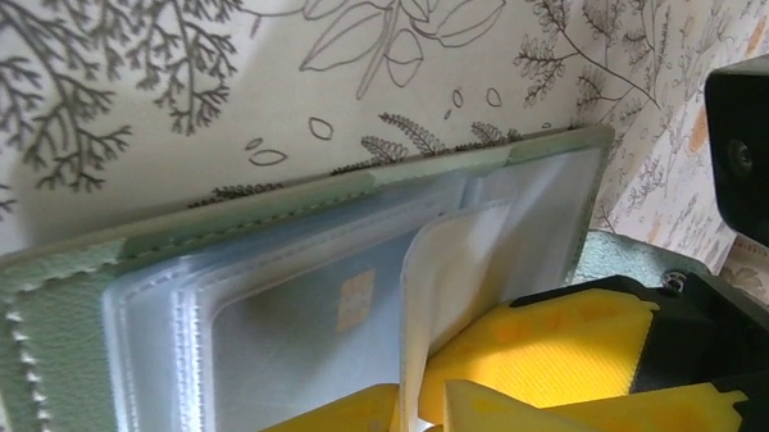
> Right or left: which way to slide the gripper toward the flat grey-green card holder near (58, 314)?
Easy: left.
